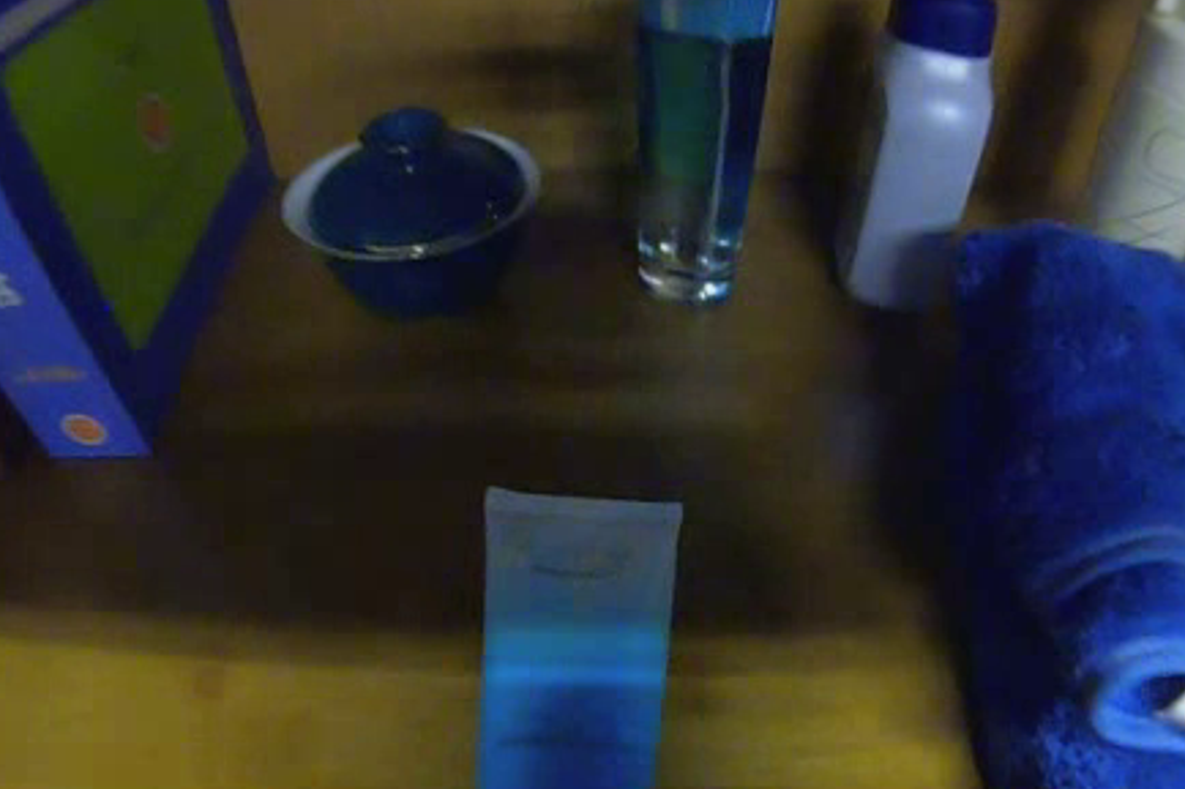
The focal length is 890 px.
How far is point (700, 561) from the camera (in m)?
0.215
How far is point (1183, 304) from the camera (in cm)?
15.6
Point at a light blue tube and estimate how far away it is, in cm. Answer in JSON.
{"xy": [572, 550], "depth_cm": 20.9}
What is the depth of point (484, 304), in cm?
27.9
